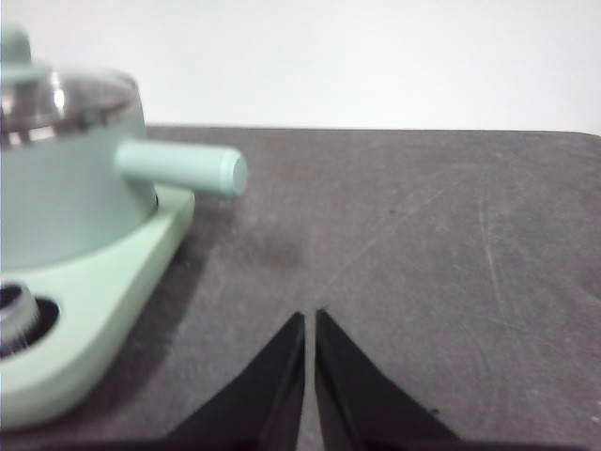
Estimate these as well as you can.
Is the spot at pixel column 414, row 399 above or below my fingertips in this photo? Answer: below
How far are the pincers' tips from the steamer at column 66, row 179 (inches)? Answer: approximately 8.3 inches
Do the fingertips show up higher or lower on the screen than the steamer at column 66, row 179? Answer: lower
